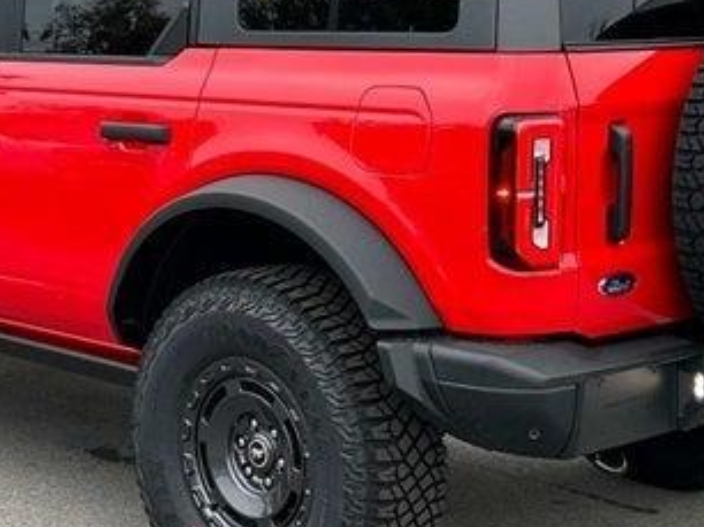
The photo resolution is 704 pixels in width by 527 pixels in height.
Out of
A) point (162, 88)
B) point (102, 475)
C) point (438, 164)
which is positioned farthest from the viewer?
point (102, 475)

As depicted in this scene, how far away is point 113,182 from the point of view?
3993 millimetres

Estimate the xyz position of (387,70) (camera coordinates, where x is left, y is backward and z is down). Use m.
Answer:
(-0.08, -3.44, -0.45)

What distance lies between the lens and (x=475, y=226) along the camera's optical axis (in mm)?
3273

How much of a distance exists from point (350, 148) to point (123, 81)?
2.80ft

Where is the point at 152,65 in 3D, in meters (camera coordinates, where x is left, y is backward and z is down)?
(0.54, -3.96, -0.53)

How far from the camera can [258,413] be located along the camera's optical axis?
373 cm

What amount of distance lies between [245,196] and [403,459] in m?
0.73

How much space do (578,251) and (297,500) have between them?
0.95 meters

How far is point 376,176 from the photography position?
341 cm

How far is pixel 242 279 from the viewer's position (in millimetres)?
3723

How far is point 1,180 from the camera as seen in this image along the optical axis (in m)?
4.31

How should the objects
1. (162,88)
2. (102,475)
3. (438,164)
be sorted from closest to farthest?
(438,164) → (162,88) → (102,475)

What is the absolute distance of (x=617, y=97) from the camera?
3368 mm

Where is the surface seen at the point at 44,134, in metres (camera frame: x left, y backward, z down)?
(0.87, -4.16, -0.36)

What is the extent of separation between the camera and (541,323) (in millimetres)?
3321

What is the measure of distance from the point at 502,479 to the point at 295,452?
4.78 ft

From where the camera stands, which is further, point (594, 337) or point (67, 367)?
point (67, 367)

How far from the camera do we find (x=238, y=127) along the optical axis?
3692mm

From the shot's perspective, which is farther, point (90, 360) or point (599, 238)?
point (90, 360)

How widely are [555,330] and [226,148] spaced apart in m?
0.95

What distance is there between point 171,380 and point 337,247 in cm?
66

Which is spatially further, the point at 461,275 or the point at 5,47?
the point at 5,47
